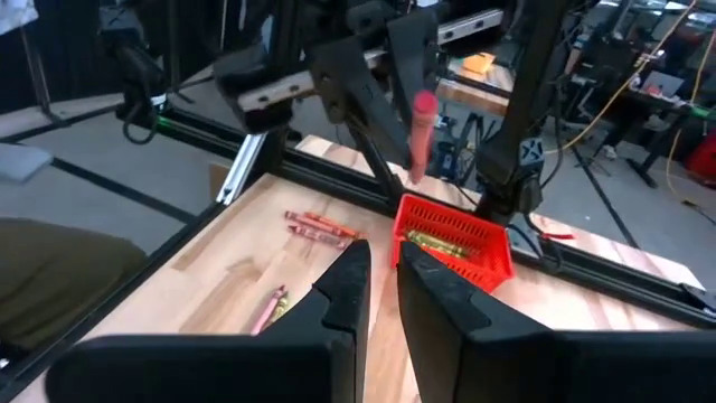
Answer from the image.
Is the red crayon at (426, 100) leftward or rightward of the gripper? -> Hmm, right.
From the fingertips, how far forward (along the gripper axis) is the red crayon at (426, 100) in inches? A rough figure will do. -> 2 in from the fingertips.
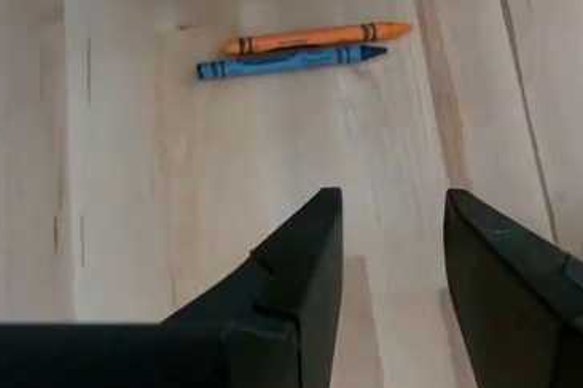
Is the blue crayon at (349, 54) leftward or rightward of the gripper? -> Hmm, left.
From the fingertips, how far forward (along the gripper axis) is the blue crayon at (349, 54) in inches? A rough figure will do. -> 6 in from the fingertips.
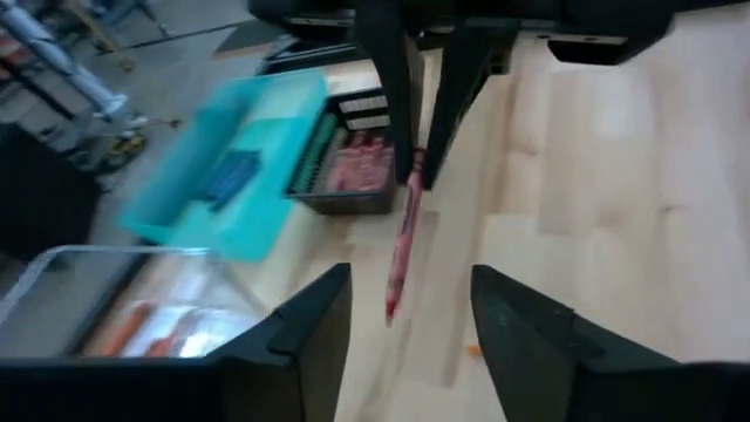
Is the black basket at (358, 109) leftward or rightward of the gripper? -> Hmm, left.
From the fingertips, how far forward (along the gripper axis) is the black basket in inches? A rough figure will do. -> 15 in from the fingertips.
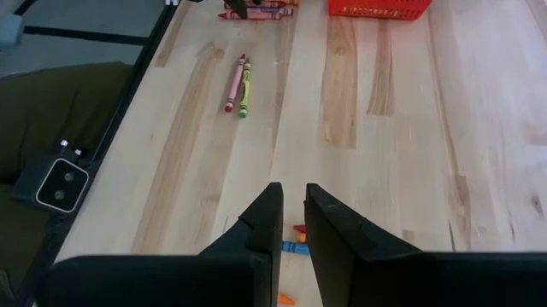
Is the red crayon at (253, 16) leftward or rightward of the gripper? -> Hmm, left.
From the fingertips, how far forward (along the gripper axis) is the blue crayon at (293, 247) in inches? A rough figure will do. -> 4 in from the fingertips.
